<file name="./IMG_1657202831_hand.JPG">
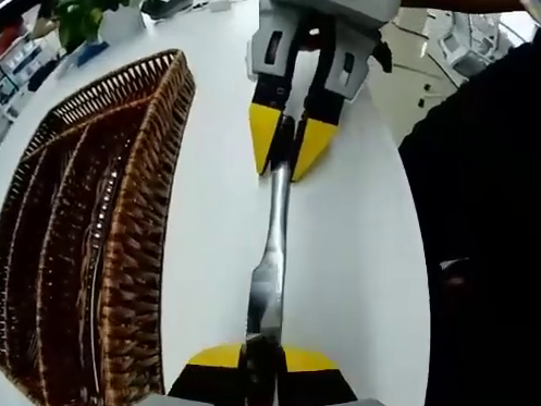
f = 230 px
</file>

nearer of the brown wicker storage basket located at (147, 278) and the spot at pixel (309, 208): the brown wicker storage basket located at (147, 278)
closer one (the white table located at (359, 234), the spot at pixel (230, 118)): the white table located at (359, 234)
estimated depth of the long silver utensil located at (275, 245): 14 cm
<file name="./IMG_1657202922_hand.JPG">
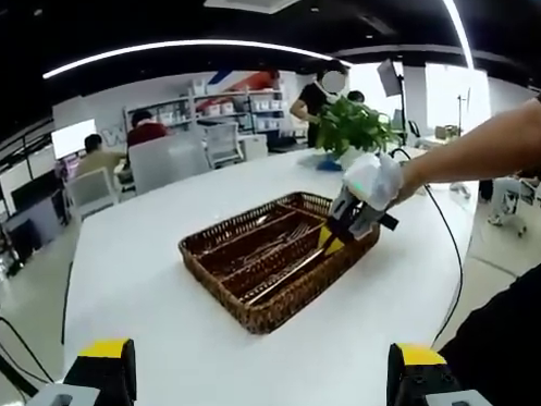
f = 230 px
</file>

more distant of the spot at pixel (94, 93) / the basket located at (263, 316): the spot at pixel (94, 93)
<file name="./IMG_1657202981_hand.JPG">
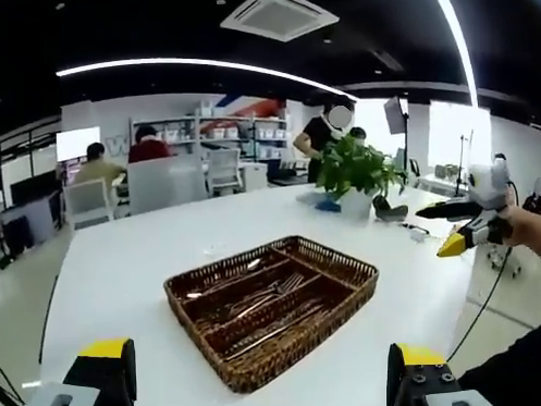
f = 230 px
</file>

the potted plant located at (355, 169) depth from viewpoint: 80 cm
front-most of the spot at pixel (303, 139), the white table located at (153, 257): the white table located at (153, 257)
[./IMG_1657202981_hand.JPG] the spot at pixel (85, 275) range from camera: 45 cm
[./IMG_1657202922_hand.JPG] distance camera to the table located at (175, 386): 19 cm
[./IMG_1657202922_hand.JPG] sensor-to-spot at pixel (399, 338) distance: 23 cm
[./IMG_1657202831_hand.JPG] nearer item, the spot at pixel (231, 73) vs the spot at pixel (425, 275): the spot at pixel (425, 275)
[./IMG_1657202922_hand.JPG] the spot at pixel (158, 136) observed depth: 192 cm
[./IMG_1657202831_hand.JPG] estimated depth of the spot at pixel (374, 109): 20 cm
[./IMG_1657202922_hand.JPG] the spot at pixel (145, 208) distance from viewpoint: 83 cm
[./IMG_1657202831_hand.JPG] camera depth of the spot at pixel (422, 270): 13 cm
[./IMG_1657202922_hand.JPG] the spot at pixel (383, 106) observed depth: 417 cm
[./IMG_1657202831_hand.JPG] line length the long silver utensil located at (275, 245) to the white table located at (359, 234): 6 cm
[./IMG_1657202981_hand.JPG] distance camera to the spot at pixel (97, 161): 175 cm
